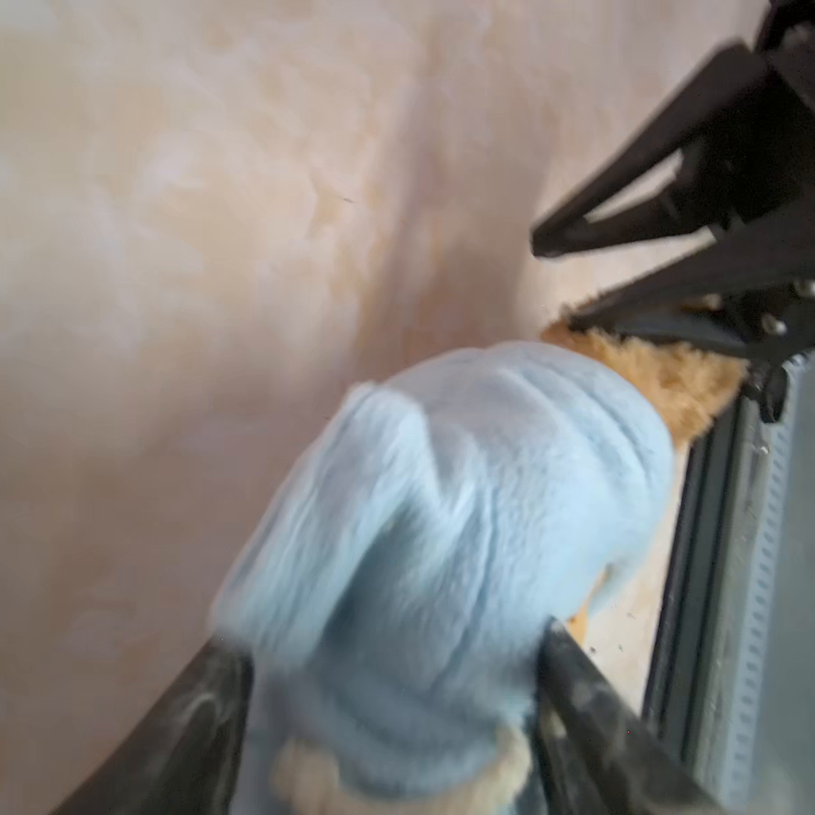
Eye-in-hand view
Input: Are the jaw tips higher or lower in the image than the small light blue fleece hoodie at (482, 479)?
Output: The jaw tips are lower in the image.
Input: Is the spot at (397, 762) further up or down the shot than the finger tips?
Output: The spot at (397, 762) is further down in the shot.
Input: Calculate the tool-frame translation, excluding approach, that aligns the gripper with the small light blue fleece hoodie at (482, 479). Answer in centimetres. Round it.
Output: You'd move 2 cm to the right and 3 cm up.
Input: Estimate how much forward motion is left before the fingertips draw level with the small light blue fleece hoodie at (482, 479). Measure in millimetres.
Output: Approximately 9 mm.
